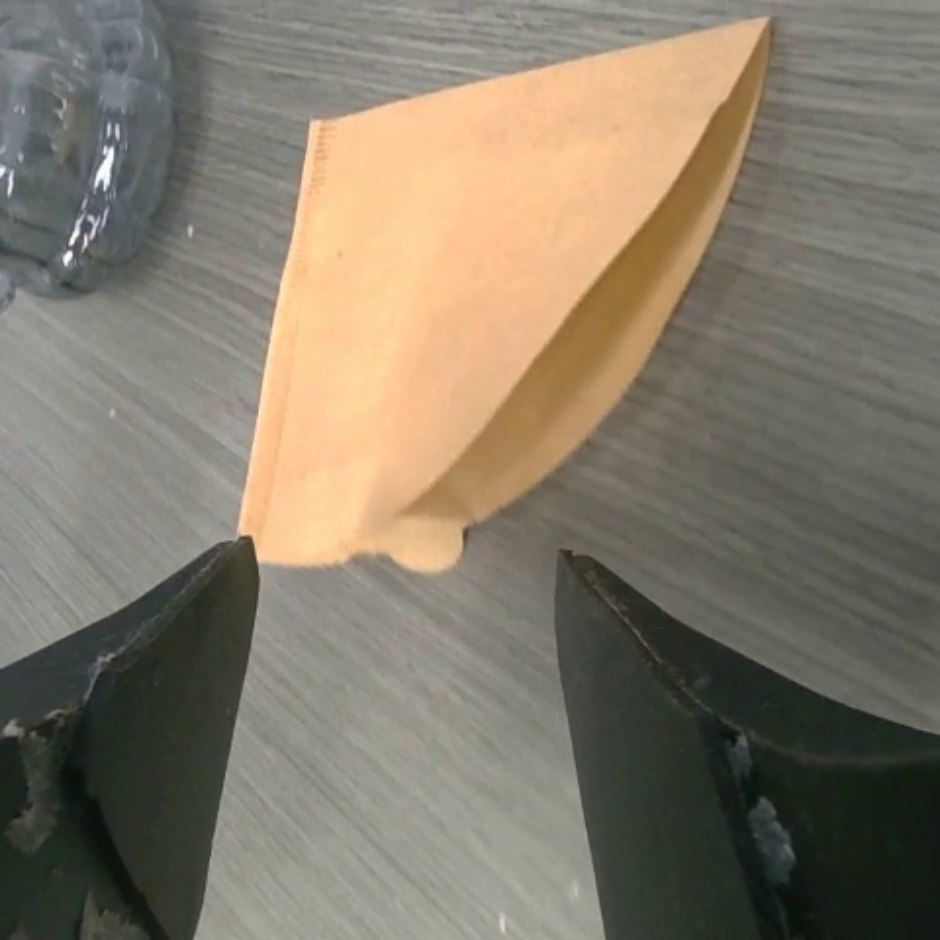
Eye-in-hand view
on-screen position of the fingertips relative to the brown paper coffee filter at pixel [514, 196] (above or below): below
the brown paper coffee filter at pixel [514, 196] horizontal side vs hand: right
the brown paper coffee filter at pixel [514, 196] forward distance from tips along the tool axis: 7.0 centimetres
